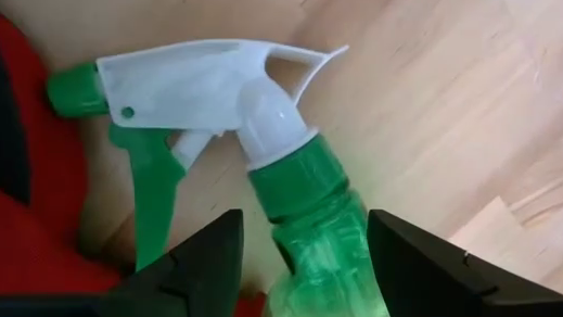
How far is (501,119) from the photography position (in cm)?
16.3

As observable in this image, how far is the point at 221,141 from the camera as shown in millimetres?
132

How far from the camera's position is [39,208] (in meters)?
0.094

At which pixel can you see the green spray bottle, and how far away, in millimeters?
(322, 256), 108 millimeters

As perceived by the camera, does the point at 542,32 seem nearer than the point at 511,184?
Yes

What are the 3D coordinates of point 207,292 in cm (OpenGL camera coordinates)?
(-1.5, -2.7, -7.0)

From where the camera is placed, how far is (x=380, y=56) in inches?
5.32

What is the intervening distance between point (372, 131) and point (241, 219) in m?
0.074

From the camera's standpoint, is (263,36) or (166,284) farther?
(263,36)

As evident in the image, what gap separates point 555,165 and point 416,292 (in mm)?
161

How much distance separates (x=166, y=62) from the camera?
3.93 inches

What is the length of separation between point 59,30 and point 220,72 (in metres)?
0.051

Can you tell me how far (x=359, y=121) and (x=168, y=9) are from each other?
0.082 meters

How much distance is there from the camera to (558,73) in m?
0.161

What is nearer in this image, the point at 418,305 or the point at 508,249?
the point at 418,305

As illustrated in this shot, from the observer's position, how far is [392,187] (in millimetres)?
163

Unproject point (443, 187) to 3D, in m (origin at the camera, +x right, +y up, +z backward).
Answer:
(0.078, -0.014, -0.171)

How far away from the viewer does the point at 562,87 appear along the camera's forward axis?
6.49 inches
